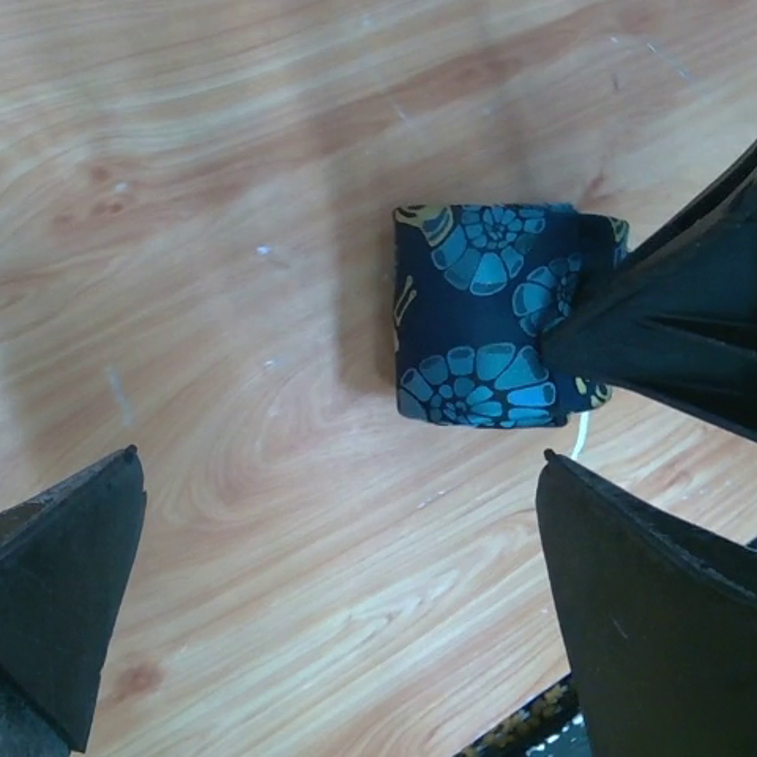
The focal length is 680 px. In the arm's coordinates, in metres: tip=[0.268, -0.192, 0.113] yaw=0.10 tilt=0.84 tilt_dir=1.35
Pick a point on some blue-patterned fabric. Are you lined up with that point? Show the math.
Blue-patterned fabric: pixel (494, 261)
Where the gripper would land if lowered vertically: (243, 402)
Error right in the image ≈ 0.065 m
Error up in the image ≈ 0.050 m
Image right, in the arm's axes = (cos(yaw), sin(yaw)) = (cos(0.10), sin(0.10)) = (0.995, 0.100)
Image up, in the arm's axes = (-sin(yaw), cos(yaw)) = (-0.100, 0.995)
Move = error right * image right + error up * image up = 0.065 * (0.995, 0.100) + 0.050 * (-0.100, 0.995) = (0.060, 0.056) m
Goal = tip + move = (0.268, -0.192) + (0.060, 0.056) = (0.328, -0.136) m
Length of the move = sqrt(0.060^2 + 0.056^2) = 0.082 m
Lined up (within 0.02 m)? 0.082 >= 0.02, so no
